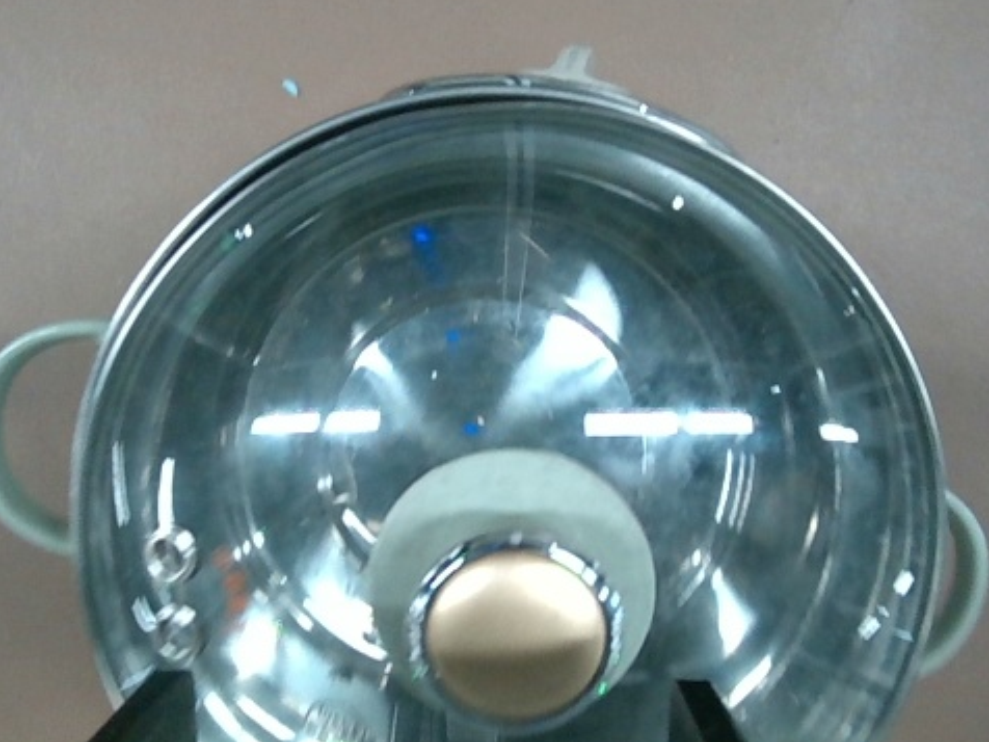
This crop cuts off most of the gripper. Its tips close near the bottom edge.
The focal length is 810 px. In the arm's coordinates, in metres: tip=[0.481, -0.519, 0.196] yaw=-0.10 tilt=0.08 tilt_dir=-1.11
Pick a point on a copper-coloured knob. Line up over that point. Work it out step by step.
Copper-coloured knob: at (516, 626)
Spot straight below the gripper: (434, 695)
Error right in the image ≈ 0.018 m
Error up in the image ≈ 0.016 m
Image right, in the arm's axes = (cos(yaw), sin(yaw)) = (cos(-0.10), sin(-0.10)) = (0.995, -0.100)
Image up, in the arm's axes = (-sin(yaw), cos(yaw)) = (0.100, 0.995)
Move = error right * image right + error up * image up = 0.018 * (0.995, -0.100) + 0.016 * (0.100, 0.995) = (0.020, 0.014) m
New position = tip + move = (0.481, -0.519) + (0.020, 0.014) = (0.501, -0.505) m
Distance to move = sqrt(0.020^2 + 0.014^2) = 0.024 m
Lined up before the move (within 0.02 m)? 0.024 >= 0.02, so no
